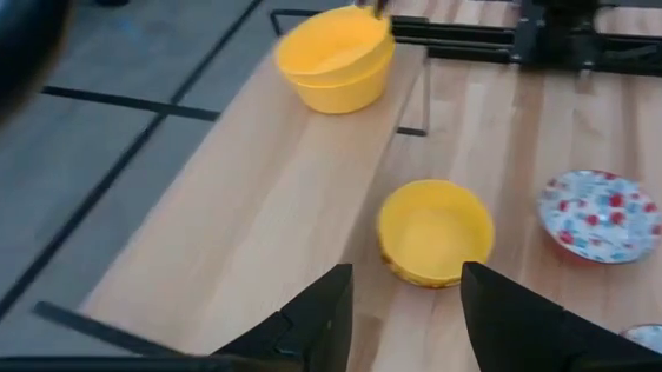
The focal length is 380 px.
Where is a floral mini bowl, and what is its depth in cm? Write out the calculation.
Pixel: (602, 219)
Edges: (600, 171), (600, 261)
Size in pixels = 261 - 171 = 90 px
True size ≈ 10.3 cm
Distance = focal length × true size / size in pixels = 380 × 10.3 / 90 = 43.5 cm
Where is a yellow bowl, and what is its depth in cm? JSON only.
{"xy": [435, 218], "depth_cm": 45.0}
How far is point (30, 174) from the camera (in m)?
1.886
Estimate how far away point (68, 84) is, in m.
2.288
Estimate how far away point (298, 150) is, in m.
0.382
